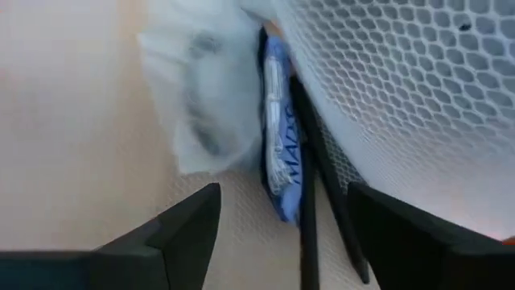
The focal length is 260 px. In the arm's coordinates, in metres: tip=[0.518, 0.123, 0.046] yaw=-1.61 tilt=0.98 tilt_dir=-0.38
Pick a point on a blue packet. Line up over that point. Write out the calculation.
Blue packet: at (278, 137)
Spot straight below the gripper: (240, 219)
Error right in the picture ≈ 0.002 m
Error up in the picture ≈ 0.032 m
Picture right, in the arm's axes = (cos(yaw), sin(yaw)) = (cos(-1.61), sin(-1.61)) = (-0.039, -0.999)
Picture up, in the arm's axes = (-sin(yaw), cos(yaw)) = (0.999, -0.039)
Move = error right · picture right + error up · picture up = 0.002 · (-0.039, -0.999) + 0.032 · (0.999, -0.039) = (0.032, -0.003) m
Target = tip + move = (0.518, 0.123) + (0.032, -0.003) = (0.550, 0.120) m
Length of the move = √(0.032² + (-0.003)²) = 0.032 m
Lined up already (within 0.02 m)? 0.032 ≥ 0.02, so no
